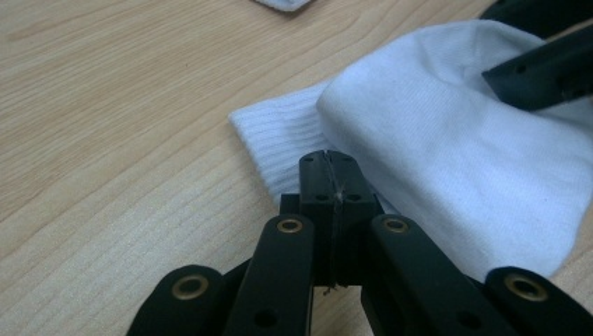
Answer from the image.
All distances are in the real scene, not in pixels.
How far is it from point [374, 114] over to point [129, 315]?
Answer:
Around 99 mm.
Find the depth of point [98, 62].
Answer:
Around 143 mm.
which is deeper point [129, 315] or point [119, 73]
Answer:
Point [119, 73].
